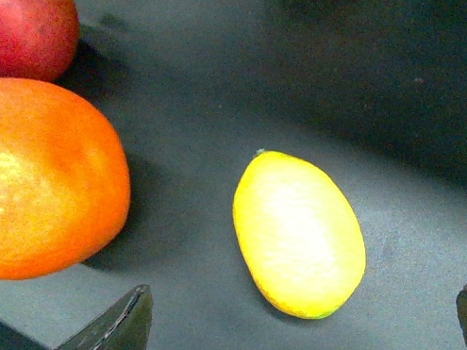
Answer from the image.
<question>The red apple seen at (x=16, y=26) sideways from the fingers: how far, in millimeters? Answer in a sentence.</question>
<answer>Relative to the jaws, the side-to-side position of the red apple seen at (x=16, y=26) is 147 millimetres left.</answer>
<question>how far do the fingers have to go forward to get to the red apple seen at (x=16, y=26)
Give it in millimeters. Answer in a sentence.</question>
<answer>Ignoring sideways offset, the red apple seen at (x=16, y=26) is ahead of the fingertips along the gripper's axis by 151 millimetres.</answer>
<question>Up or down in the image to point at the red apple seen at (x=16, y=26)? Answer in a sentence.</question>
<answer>For the jaws to point directly at the red apple seen at (x=16, y=26), the camera frame direction is up.</answer>
